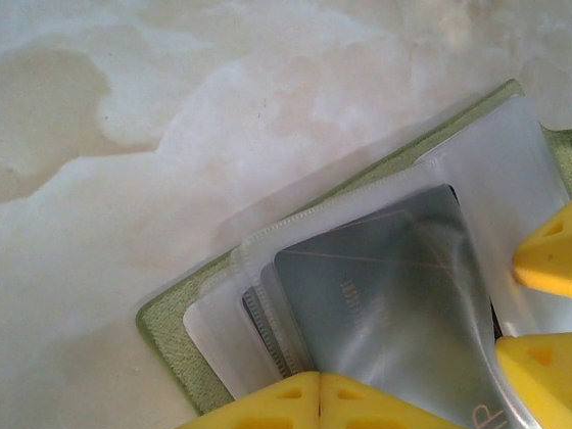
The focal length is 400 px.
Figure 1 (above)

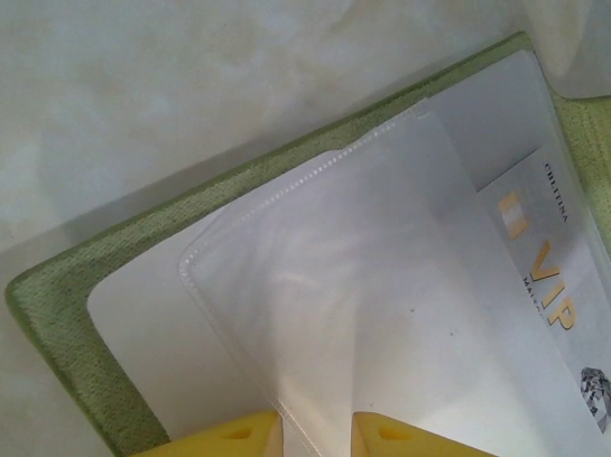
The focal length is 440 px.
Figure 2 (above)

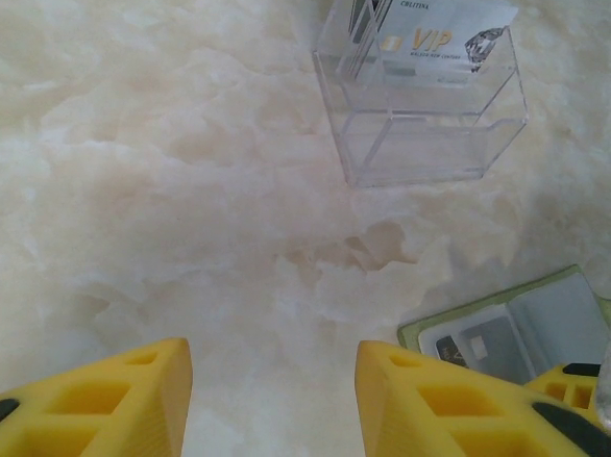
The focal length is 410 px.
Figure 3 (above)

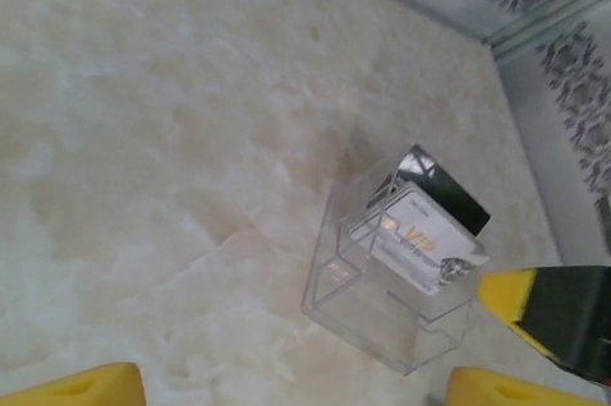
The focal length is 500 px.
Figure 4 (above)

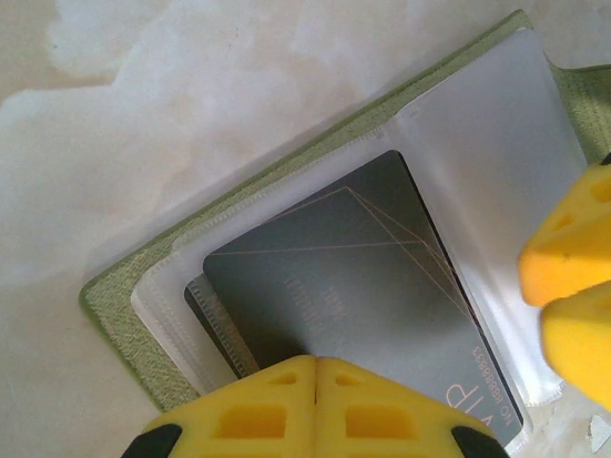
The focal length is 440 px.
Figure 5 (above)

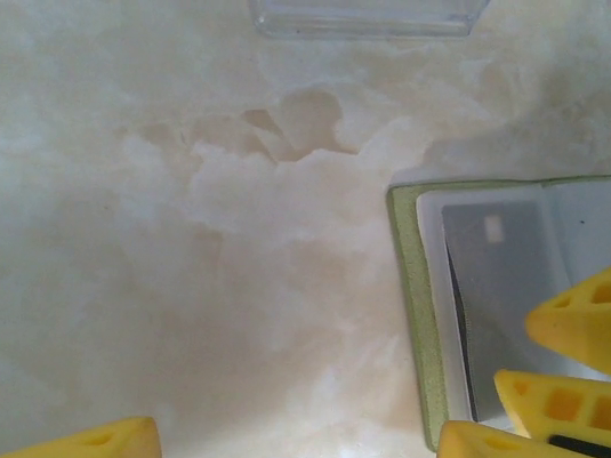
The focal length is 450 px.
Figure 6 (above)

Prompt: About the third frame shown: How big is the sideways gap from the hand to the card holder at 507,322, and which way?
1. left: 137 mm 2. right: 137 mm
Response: 2. right: 137 mm

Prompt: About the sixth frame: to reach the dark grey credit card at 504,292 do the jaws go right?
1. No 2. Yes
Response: 2. Yes

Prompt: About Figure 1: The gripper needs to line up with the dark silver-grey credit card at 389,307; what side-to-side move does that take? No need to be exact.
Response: right: 18 mm

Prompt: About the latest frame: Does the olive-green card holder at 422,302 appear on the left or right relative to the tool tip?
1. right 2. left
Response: 1. right

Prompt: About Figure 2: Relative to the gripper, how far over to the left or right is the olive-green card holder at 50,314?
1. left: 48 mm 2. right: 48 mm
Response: 1. left: 48 mm

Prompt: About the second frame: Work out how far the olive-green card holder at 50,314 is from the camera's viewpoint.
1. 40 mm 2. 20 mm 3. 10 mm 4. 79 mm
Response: 4. 79 mm

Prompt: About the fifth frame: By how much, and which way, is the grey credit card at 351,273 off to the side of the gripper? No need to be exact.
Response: right: 8 mm

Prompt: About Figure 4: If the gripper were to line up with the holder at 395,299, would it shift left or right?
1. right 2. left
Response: 1. right

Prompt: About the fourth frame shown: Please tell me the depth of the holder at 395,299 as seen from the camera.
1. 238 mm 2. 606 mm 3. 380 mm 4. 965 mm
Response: 3. 380 mm

